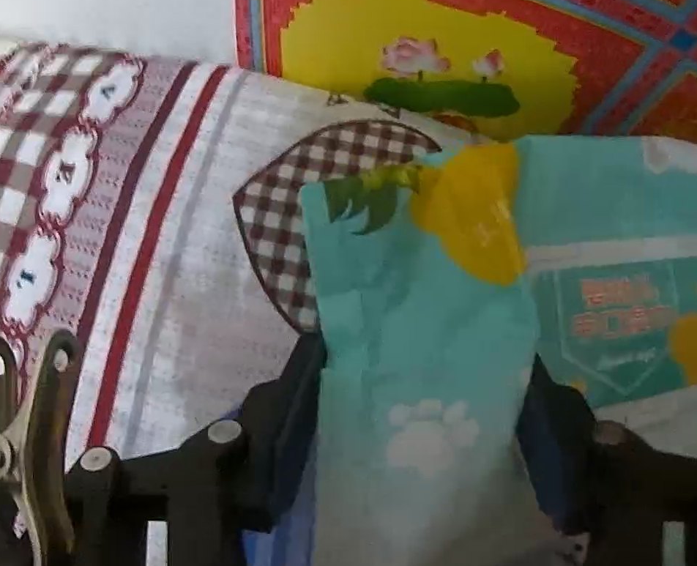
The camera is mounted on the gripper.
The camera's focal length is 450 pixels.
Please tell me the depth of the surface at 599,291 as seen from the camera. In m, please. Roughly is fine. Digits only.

0.11

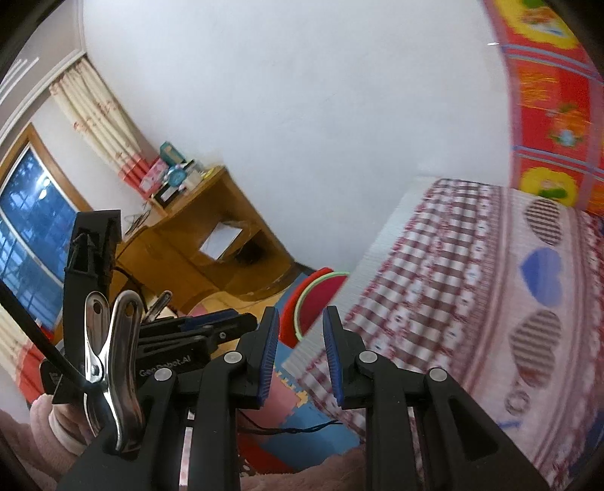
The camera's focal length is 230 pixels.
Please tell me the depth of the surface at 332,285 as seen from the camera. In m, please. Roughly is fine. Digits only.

0.71

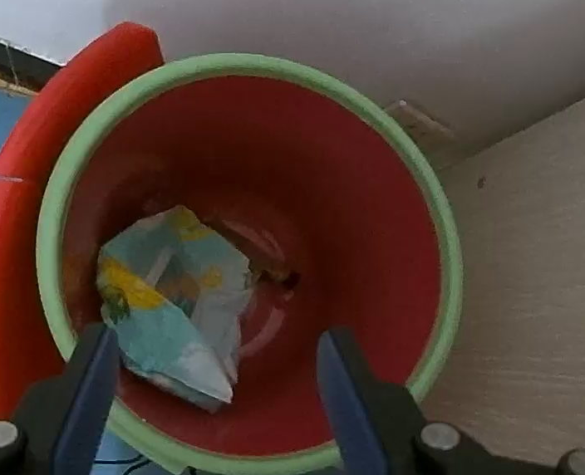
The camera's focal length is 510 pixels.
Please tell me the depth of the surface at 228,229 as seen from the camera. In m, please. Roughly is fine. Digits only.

0.49

